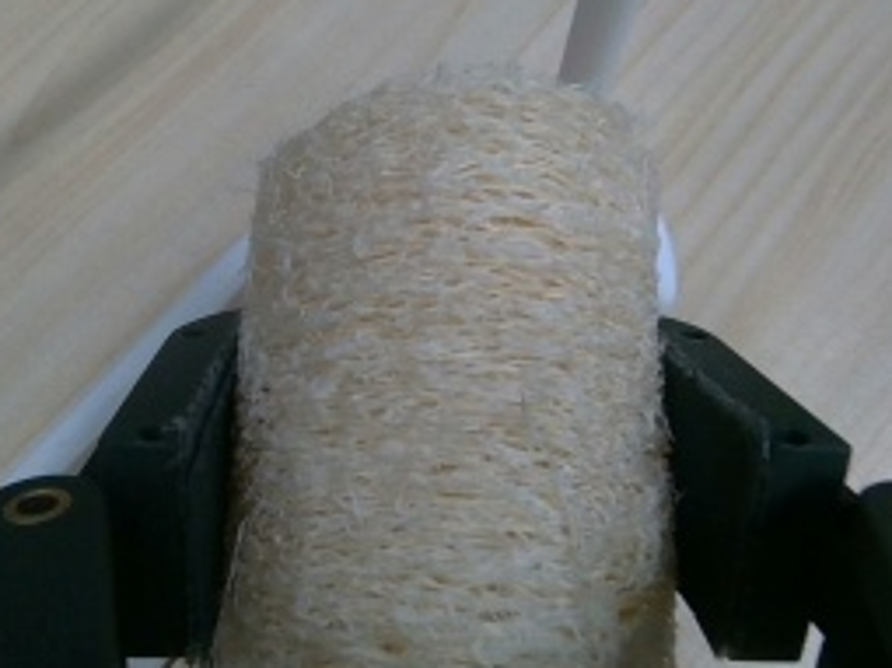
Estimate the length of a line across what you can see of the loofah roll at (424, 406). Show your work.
Real size ≈ 3.8 cm
Endpoints: (239, 404), (659, 409)
Apparent size = √((659 − 239)² + (409 − 404)²) = 420 px
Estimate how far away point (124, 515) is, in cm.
6.8
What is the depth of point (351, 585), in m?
0.057
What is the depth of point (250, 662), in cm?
6.1
